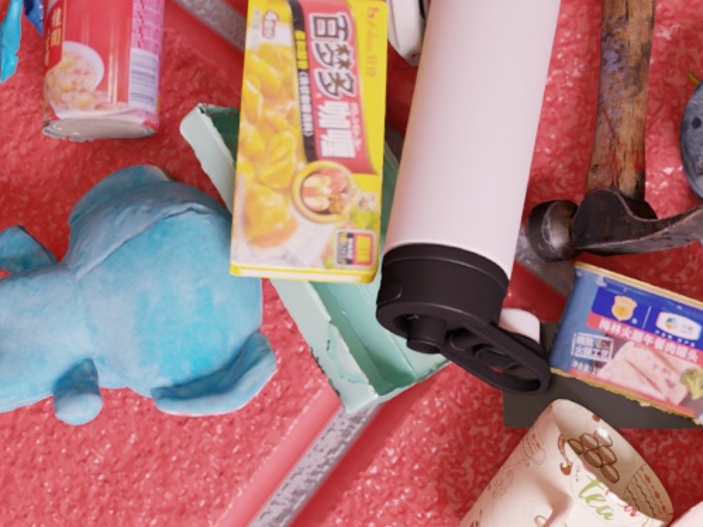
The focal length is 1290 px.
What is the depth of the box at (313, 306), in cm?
69.7
